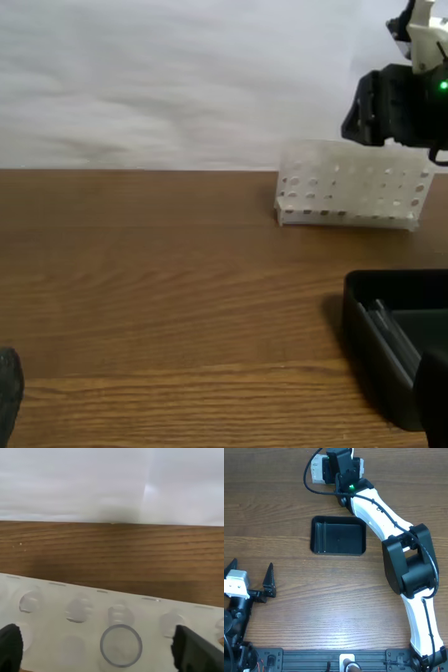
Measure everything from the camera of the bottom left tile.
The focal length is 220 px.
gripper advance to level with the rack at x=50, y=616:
3.0cm.
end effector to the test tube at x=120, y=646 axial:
1.6cm.
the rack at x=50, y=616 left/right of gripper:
Left.
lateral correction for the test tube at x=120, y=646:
1.2cm to the right.
